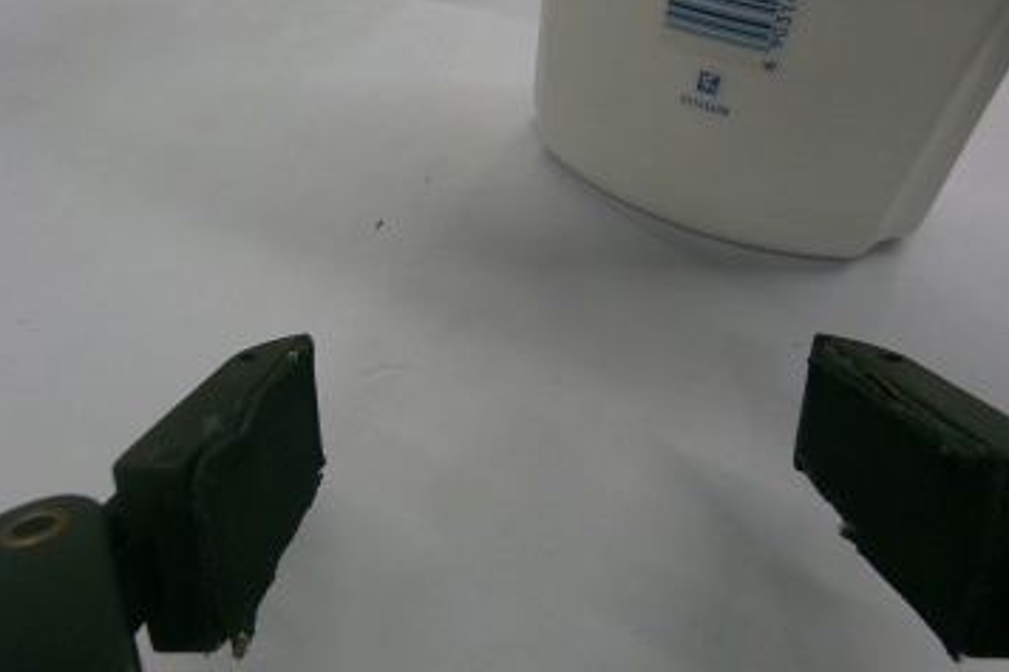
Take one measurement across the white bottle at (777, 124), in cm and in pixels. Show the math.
True size ≈ 9.6 cm
Edge pixels: (539, 124), (976, 124)
Size in pixels = 976 - 539 = 437 px
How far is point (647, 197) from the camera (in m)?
0.15
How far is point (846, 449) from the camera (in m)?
0.08
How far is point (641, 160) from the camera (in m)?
0.15
